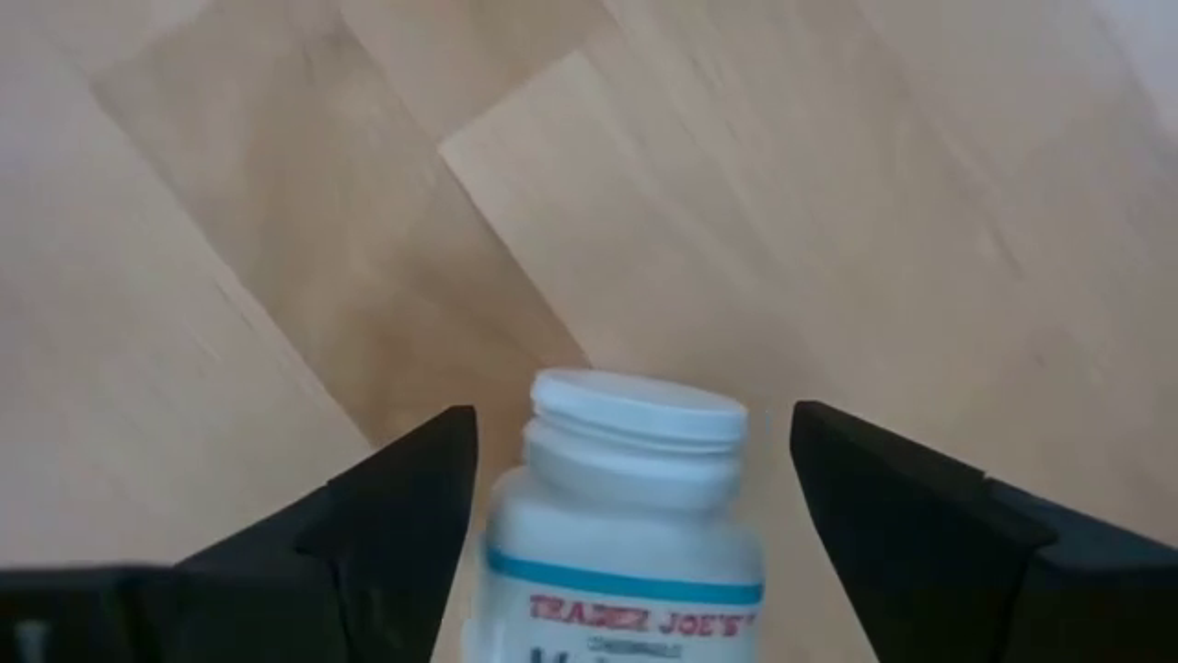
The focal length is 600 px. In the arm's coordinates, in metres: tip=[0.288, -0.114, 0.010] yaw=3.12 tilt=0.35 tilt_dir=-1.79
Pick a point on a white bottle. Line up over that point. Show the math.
White bottle: at (626, 535)
Where the gripper would land: (645, 433)
Offset right in the image ≈ -0.006 m
Offset up in the image ≈ -0.013 m
Image right, in the arm's axes = (cos(yaw), sin(yaw)) = (cos(3.12), sin(3.12)) = (-1.000, 0.022)
Image up, in the arm's axes = (-sin(yaw), cos(yaw)) = (-0.022, -1.000)
Move = offset right × image right + offset up × image up = -0.006 × (-1.000, 0.022) + (-0.013) × (-0.022, -1.000) = (0.006, 0.013) m
New position = tip + move = (0.288, -0.114) + (0.006, 0.013) = (0.294, -0.101) m
Distance to move = √(0.006² + 0.013²) = 0.014 m
Lined up already (within 0.02 m)? 0.014 < 0.02, so yes
